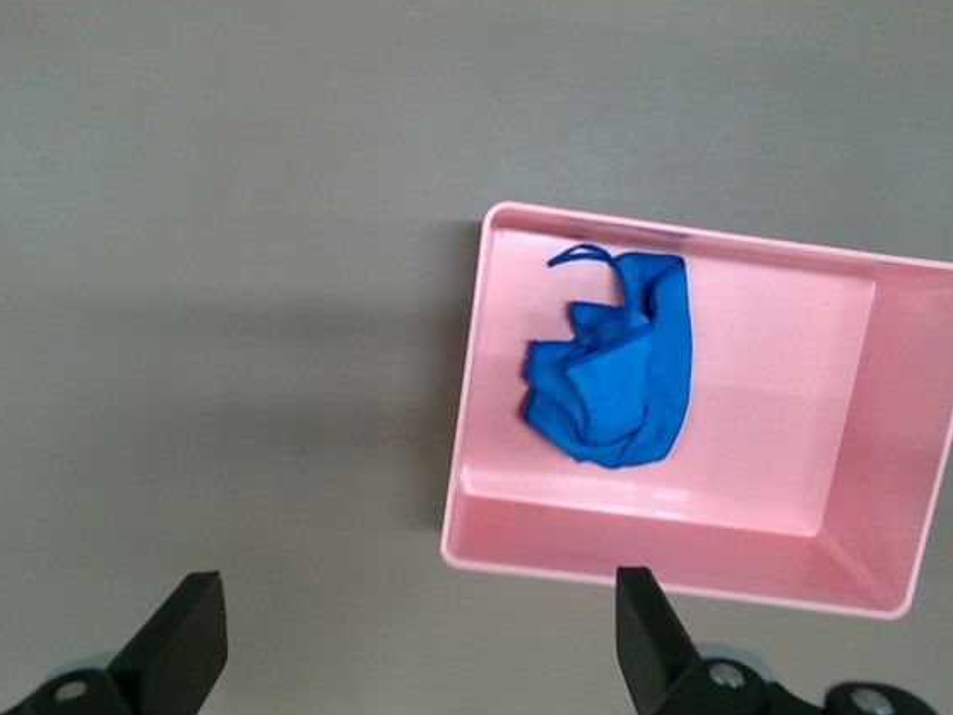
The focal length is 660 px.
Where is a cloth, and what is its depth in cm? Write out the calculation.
Location: (615, 363)
Endpoints: (596, 464), (623, 254)
Span in pixels = √((623 - 596)² + (464 - 254)²) = 212 px
True span ≈ 16.0 cm
Distance from the camera = focal length · true span / span in pixels = 660 · 16.0 / 212 = 49.8 cm
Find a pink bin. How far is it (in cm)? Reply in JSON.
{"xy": [683, 543], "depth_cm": 51.1}
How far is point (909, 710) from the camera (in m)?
0.093
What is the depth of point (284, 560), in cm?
55.0
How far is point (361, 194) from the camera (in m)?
0.501
